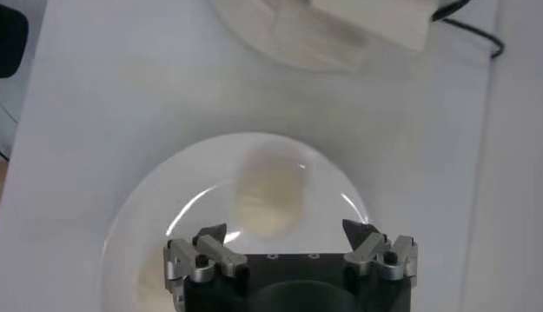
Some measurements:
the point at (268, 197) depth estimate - 33.9 cm
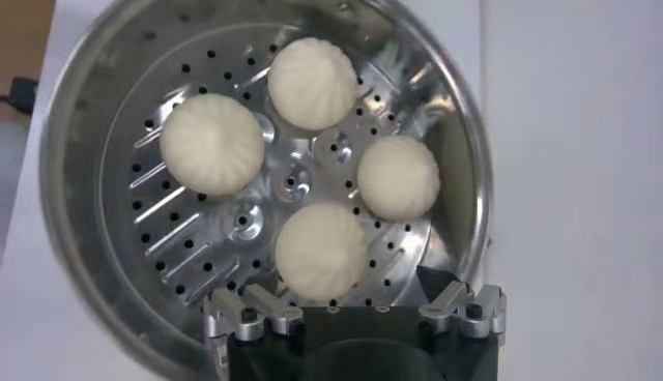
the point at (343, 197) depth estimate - 30.4 cm
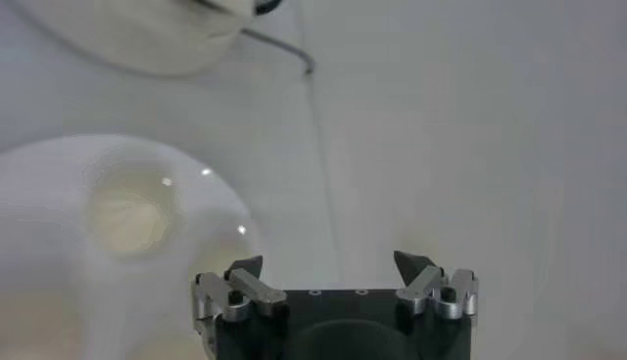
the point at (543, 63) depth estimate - 38.8 cm
